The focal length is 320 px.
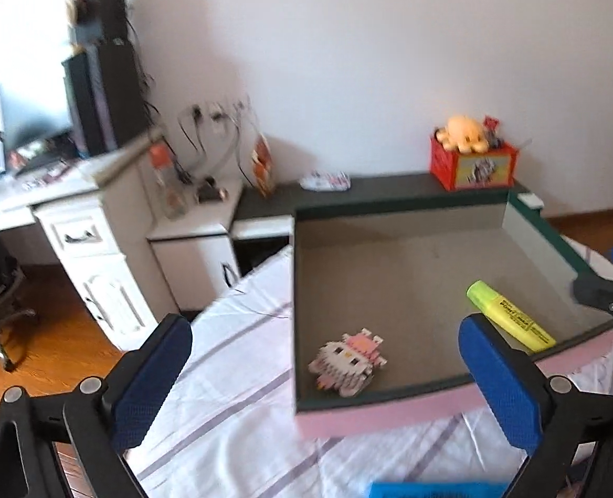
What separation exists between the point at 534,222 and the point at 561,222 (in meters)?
1.745

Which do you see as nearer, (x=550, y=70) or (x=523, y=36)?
(x=523, y=36)

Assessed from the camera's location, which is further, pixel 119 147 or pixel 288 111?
pixel 288 111

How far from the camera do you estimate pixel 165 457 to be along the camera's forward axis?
186 mm

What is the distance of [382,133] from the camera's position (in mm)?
1224

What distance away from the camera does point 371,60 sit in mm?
1055

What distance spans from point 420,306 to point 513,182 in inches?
46.18

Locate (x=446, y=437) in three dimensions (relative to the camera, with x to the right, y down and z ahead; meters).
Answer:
(0.096, 0.136, 0.185)

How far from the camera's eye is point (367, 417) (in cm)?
18.4

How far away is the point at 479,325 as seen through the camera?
94 millimetres

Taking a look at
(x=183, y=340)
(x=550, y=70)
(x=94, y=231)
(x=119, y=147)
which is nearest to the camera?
(x=183, y=340)

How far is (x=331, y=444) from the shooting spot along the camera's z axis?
0.646 ft

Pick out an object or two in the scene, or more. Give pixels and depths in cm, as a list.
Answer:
- small pink-and-white block figurine (349,363): 22.0 cm
- white bed sheet (235,433): 20.5 cm

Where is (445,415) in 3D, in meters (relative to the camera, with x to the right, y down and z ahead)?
(0.098, 0.123, 0.197)

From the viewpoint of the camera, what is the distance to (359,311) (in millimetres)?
295

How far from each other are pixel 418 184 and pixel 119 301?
3.918 feet

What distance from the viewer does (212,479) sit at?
174mm

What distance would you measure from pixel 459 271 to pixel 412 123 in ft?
3.485
